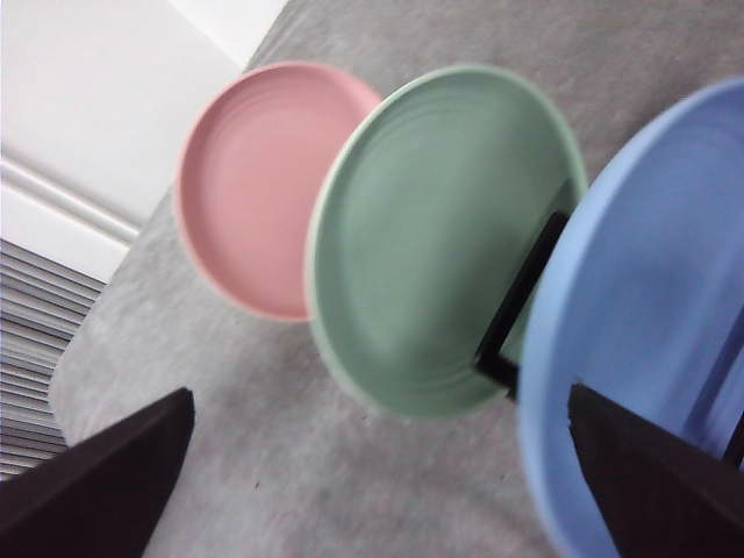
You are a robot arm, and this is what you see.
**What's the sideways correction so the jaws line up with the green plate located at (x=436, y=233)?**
3.2 cm to the right

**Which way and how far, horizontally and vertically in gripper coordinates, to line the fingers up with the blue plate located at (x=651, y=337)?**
11.5 cm to the right / 3.3 cm down

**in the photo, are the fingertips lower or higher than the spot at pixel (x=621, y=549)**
higher

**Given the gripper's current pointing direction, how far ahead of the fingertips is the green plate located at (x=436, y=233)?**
19.6 cm

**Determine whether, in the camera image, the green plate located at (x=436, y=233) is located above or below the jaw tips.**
above

